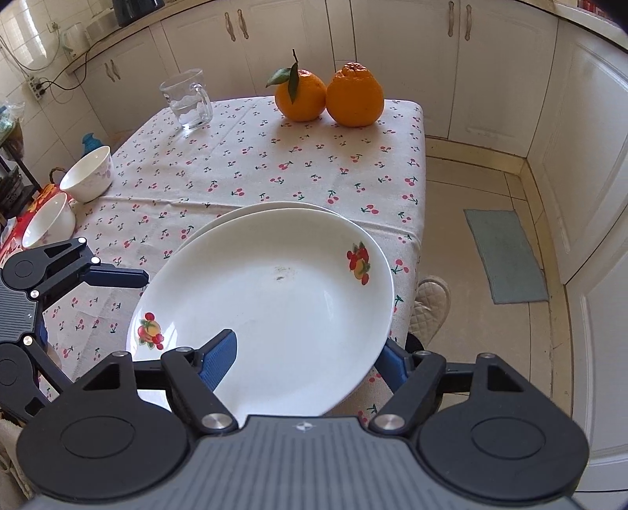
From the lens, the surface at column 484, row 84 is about 75.4 centimetres away.
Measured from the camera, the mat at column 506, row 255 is 80.7 centimetres away.
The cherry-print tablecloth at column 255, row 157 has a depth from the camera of 35.8 centimetres.
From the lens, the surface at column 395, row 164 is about 31.1 centimetres away.
